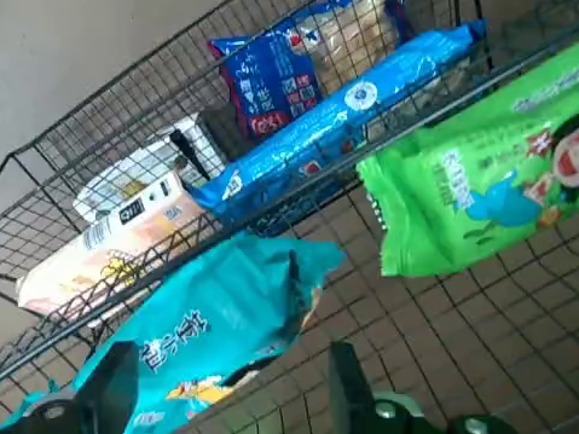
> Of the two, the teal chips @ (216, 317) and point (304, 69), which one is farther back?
point (304, 69)
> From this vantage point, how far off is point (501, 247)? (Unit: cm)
16.4
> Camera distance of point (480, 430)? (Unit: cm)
9.9
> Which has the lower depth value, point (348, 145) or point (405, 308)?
point (348, 145)
